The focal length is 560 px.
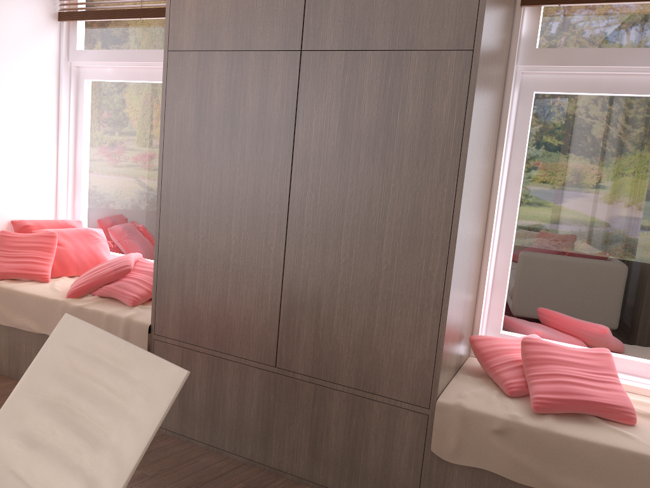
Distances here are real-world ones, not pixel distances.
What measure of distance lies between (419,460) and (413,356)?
1.34 ft

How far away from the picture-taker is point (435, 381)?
2.12m

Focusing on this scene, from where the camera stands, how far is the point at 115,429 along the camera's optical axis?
162 centimetres

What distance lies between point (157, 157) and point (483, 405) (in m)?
2.46

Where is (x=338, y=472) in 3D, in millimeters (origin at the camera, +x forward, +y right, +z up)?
(2336, 57, -947)

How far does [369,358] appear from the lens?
2229 mm

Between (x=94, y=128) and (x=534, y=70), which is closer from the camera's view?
(x=534, y=70)

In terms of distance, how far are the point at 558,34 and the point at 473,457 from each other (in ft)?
5.84

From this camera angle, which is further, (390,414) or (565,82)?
(565,82)

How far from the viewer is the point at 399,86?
81.8 inches

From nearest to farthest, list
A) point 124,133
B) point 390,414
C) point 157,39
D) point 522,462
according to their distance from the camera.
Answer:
point 522,462
point 390,414
point 157,39
point 124,133

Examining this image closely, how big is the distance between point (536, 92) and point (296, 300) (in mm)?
1428

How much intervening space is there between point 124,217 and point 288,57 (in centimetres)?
193

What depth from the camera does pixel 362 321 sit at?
7.31ft

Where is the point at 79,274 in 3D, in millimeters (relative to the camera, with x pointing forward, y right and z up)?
(3468, -1515, -190)

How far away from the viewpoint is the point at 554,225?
2558mm

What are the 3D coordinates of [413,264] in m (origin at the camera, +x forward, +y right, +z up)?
(2.12, 0.33, -0.08)

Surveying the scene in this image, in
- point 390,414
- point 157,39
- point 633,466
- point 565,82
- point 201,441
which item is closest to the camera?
point 633,466

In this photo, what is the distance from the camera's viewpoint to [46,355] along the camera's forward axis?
1.92m

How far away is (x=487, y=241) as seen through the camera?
258cm

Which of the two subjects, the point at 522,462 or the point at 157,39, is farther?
the point at 157,39

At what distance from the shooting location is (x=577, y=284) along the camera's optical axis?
254 cm

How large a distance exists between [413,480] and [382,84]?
1.53 meters
